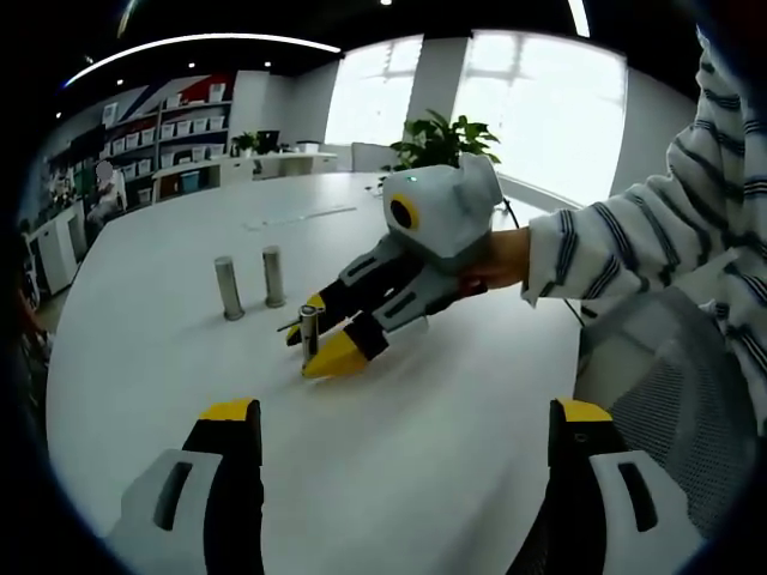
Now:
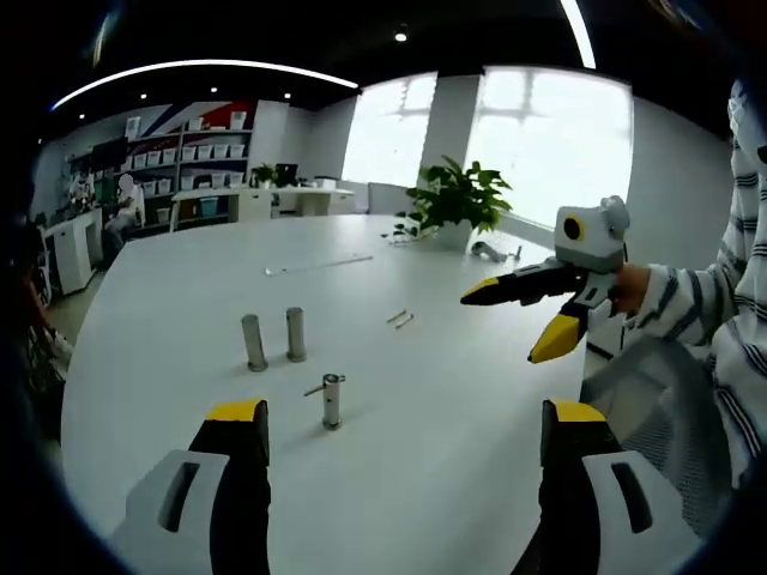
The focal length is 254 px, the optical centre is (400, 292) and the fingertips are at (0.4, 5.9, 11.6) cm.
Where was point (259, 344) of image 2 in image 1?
[235, 292]
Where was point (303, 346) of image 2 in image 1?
[282, 290]
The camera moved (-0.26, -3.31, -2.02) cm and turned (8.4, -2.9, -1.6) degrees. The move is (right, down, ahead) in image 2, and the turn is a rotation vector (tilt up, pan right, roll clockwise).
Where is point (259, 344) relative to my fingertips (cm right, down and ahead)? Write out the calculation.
In image 1: (235, 292)
Lens distortion: too large to triangulate
Depth ≈ 24.2 cm
Right of the camera ≈ -15.4 cm
Down from the camera ≈ 5.6 cm
From the fingertips = (right, down, depth) − fingertips = (-15.4, 5.6, 24.2) − (0.4, 5.9, 11.6) = (-15.8, -0.3, 12.6) cm
Between the fingers? no
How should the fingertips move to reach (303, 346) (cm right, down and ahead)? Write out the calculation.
In image 1: (282, 290)
Lens distortion: too large to triangulate
Depth ≈ 28.3 cm
Right of the camera ≈ -11.5 cm
Down from the camera ≈ 6.5 cm
From the fingertips = (right, down, depth) − fingertips = (-11.5, 6.5, 28.3) − (0.4, 5.9, 11.6) = (-11.9, 0.6, 16.7) cm
Between the fingers? no
